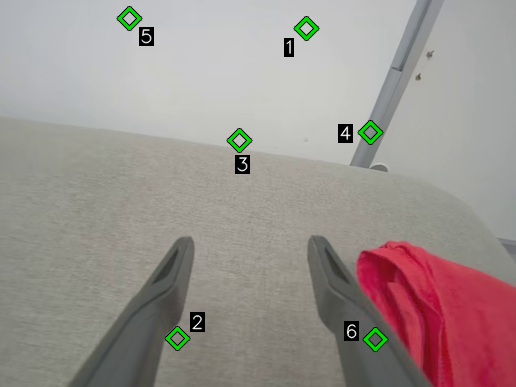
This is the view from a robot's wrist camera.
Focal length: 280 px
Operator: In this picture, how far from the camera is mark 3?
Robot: about 0.545 m
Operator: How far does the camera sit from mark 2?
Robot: about 0.164 m
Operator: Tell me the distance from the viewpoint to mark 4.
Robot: about 0.533 m
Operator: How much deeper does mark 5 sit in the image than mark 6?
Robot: about 0.345 m
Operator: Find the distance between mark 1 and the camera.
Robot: about 0.426 m
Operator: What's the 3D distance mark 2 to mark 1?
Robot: about 0.447 m
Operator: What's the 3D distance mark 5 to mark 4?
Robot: about 0.452 m
